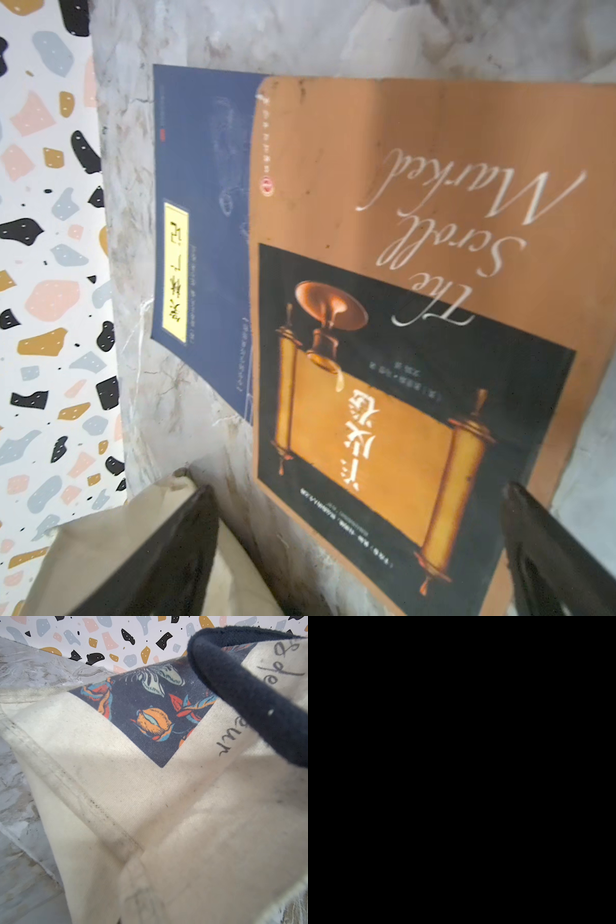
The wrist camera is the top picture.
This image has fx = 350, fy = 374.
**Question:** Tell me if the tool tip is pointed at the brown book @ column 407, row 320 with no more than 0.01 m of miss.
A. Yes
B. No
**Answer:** B. No

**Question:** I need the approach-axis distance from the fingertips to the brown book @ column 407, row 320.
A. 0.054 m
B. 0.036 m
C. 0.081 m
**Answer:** A. 0.054 m

